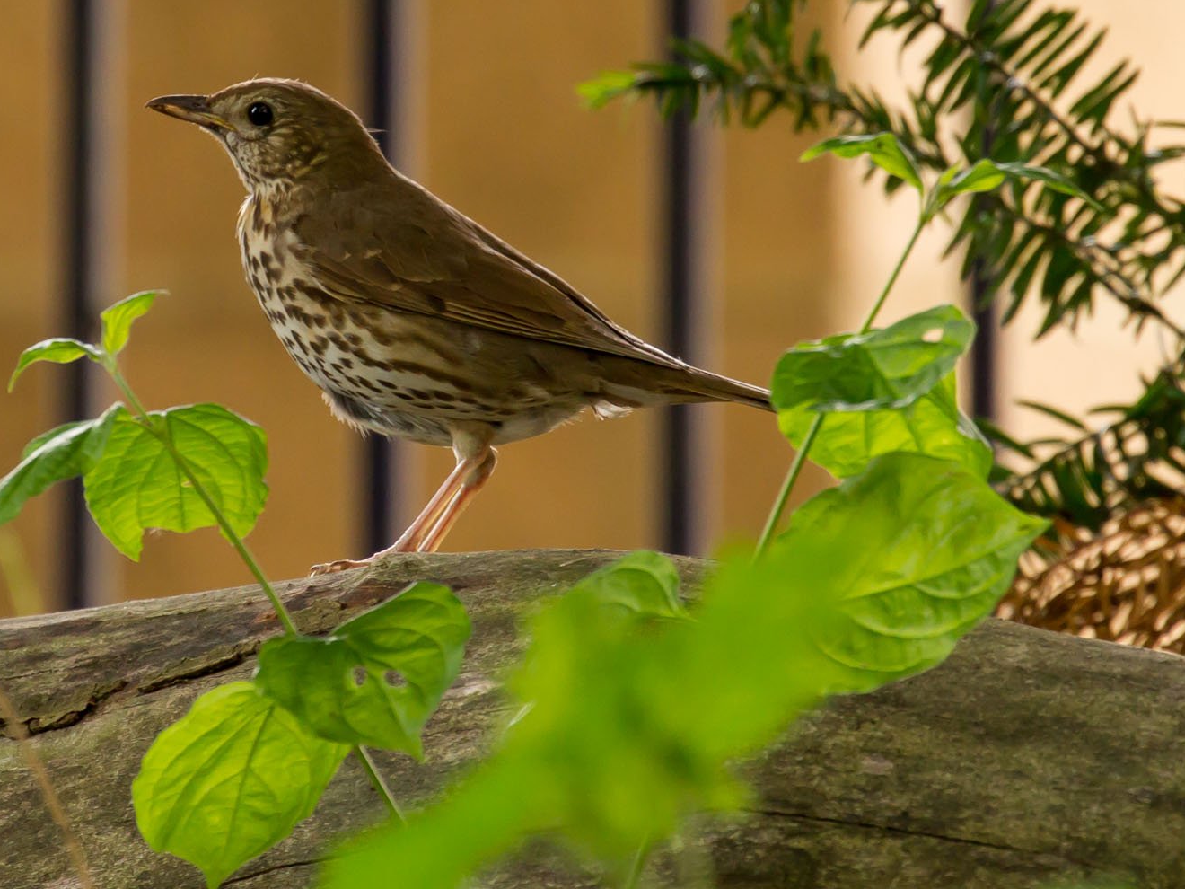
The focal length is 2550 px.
Q: Could you tell me whether the green leaf at column 908, row 563 would fit into a gap 0.13m wide? Write 1 for yes and 0 for no.
A: 1
Q: Give the depth of the plant stem at column 819, row 420 relative to the camera. Measure in m. Roughly is fine.
A: Looks like 0.75m.
Q: How far does the green leaf at column 908, row 563 lie from the point of view of this shot, in m? Roughly is fine.
A: Close to 0.71m.
